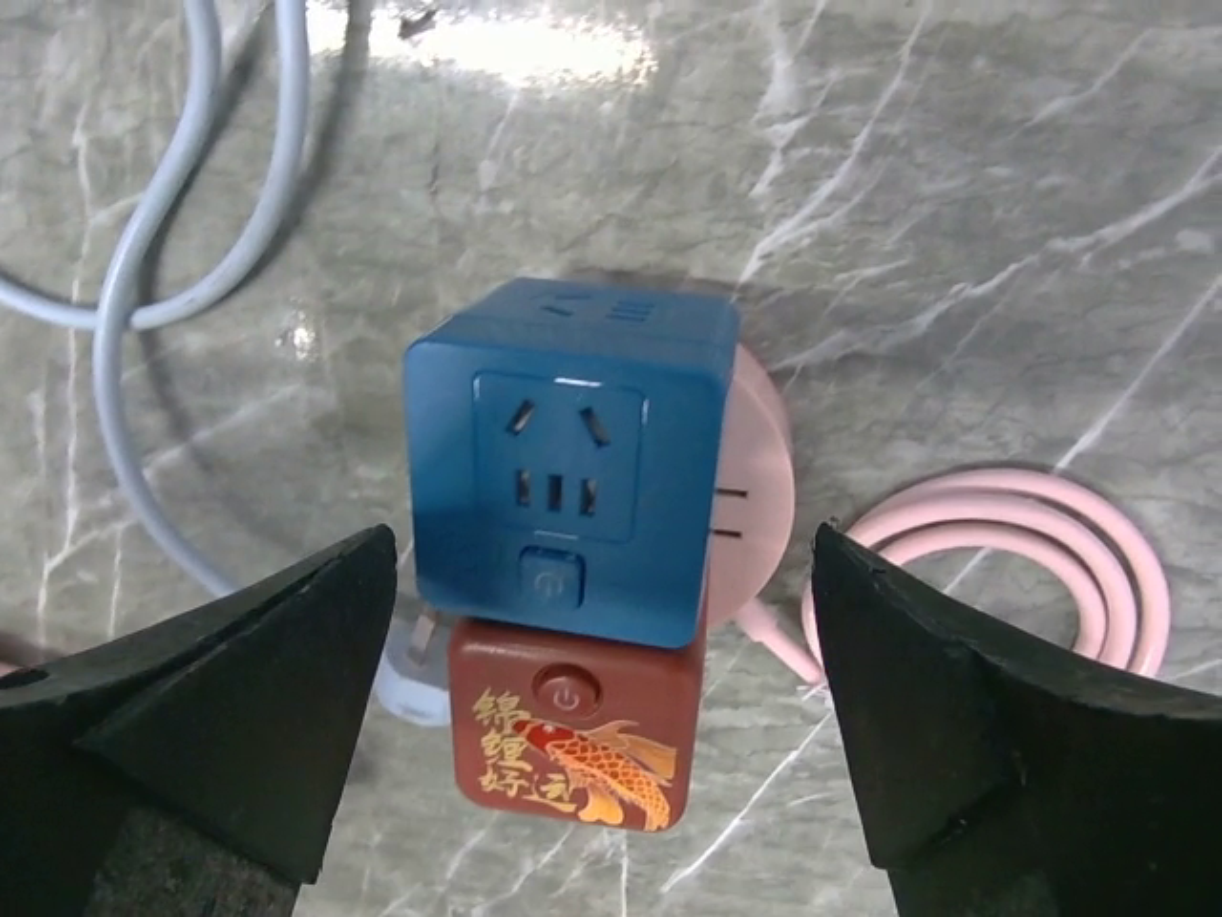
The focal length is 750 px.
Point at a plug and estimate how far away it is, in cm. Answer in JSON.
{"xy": [566, 402], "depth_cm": 13.3}
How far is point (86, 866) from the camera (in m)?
0.070
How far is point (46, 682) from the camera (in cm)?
7.5
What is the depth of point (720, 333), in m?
0.149
